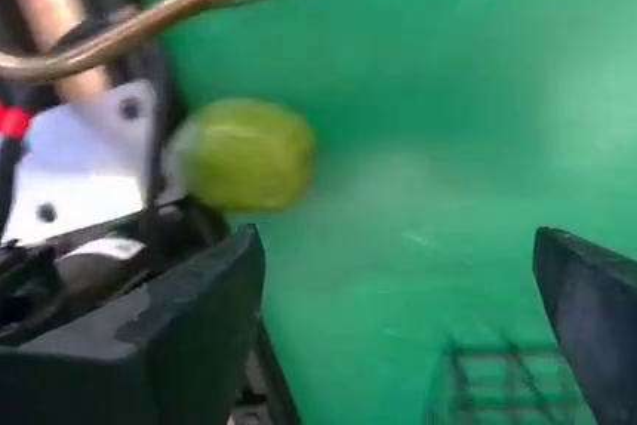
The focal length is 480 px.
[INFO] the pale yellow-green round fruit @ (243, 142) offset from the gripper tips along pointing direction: 8 centimeters.
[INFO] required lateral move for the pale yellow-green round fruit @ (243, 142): Left.
